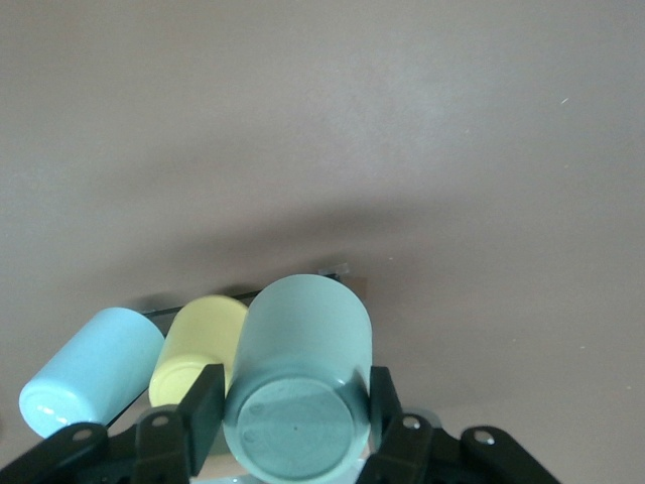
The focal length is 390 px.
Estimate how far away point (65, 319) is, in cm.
42.2
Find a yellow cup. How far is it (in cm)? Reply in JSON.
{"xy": [197, 353], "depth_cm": 26.1}
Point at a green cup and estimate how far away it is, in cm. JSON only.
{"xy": [302, 383], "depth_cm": 13.4}
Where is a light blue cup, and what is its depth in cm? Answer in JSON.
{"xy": [91, 368], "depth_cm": 27.2}
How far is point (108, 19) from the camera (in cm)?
35.8
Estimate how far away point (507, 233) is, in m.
0.371
